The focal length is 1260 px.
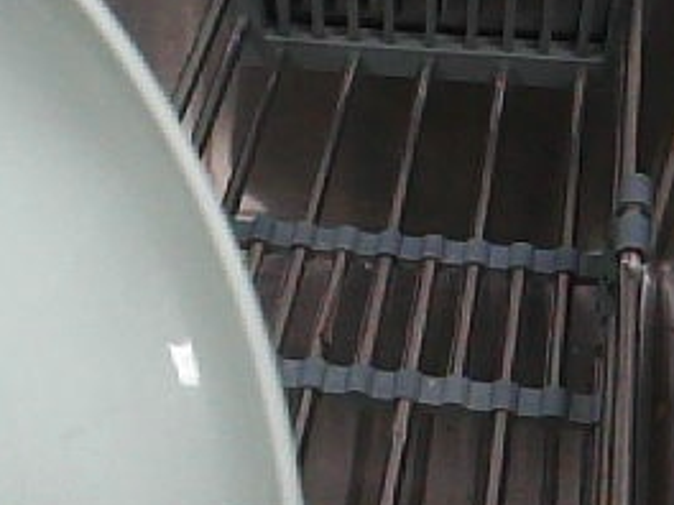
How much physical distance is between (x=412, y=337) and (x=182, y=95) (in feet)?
0.531

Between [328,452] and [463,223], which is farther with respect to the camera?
[463,223]

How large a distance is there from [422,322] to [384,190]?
0.097 meters

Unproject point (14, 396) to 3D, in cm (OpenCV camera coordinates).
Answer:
(-3.7, 1.7, 14.7)

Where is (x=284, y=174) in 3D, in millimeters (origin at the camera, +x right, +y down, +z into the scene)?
(-21, -33, 539)

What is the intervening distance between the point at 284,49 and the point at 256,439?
18.98 inches

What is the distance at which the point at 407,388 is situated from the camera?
0.420 m

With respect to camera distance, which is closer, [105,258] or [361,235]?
[105,258]

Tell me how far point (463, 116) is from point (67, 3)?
42.5 cm

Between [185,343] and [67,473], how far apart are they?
0.067 feet

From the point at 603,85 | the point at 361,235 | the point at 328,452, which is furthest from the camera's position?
the point at 603,85

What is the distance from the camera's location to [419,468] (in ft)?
1.315

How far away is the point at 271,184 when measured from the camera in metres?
0.535

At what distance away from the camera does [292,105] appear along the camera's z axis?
583 millimetres

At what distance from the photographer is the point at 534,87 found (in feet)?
1.841

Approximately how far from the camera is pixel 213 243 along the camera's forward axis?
0.136m

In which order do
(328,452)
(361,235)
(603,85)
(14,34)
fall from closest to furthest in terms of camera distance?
1. (14,34)
2. (328,452)
3. (361,235)
4. (603,85)

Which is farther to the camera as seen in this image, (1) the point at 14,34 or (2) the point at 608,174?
(2) the point at 608,174

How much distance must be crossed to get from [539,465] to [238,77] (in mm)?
265

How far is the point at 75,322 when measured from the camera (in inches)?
5.78

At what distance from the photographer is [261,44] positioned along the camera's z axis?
0.595 m

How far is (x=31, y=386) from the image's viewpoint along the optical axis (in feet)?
0.481

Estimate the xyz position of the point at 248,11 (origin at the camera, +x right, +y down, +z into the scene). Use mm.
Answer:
(-40, -111, 588)
